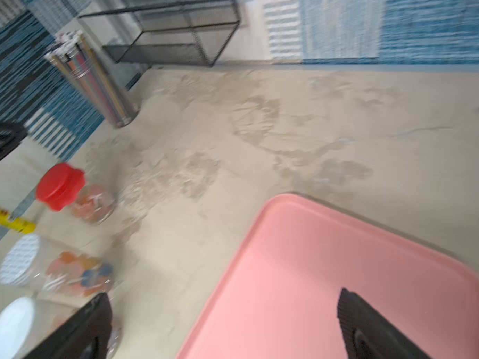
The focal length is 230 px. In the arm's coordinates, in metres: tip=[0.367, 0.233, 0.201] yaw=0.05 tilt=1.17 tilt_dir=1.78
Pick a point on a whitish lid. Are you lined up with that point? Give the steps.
Whitish lid: at (13, 275)
Where the gripper would land, going straight down: (291, 351)
Error right in the image: about -0.274 m
Error up in the image: about 0.060 m
Image right, in the arm's axes = (cos(yaw), sin(yaw)) = (cos(0.05), sin(0.05)) = (0.999, 0.050)
Image up, in the arm's axes = (-sin(yaw), cos(yaw)) = (-0.050, 0.999)
Move = error right * image right + error up * image up = -0.274 * (0.999, 0.050) + 0.060 * (-0.050, 0.999) = (-0.277, 0.046) m
Target = tip + move = (0.367, 0.233) + (-0.277, 0.046) = (0.090, 0.279) m
Distance to move = sqrt((-0.277)^2 + 0.046^2) = 0.281 m
Lined up (within 0.02 m)? 0.281 >= 0.02, so no
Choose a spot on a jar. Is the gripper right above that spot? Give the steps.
Jar: at (62, 190)
Where the gripper would land, going straight down: (291, 351)
Error right in the image: about -0.299 m
Error up in the image: about 0.185 m
Image right, in the arm's axes = (cos(yaw), sin(yaw)) = (cos(0.05), sin(0.05)) = (0.999, 0.050)
Image up, in the arm's axes = (-sin(yaw), cos(yaw)) = (-0.050, 0.999)
Move = error right * image right + error up * image up = -0.299 * (0.999, 0.050) + 0.185 * (-0.050, 0.999) = (-0.308, 0.170) m
Target = tip + move = (0.367, 0.233) + (-0.308, 0.170) = (0.059, 0.403) m
Distance to move = sqrt((-0.308)^2 + 0.170^2) = 0.352 m
Lined up (within 0.02 m)? 0.352 >= 0.02, so no
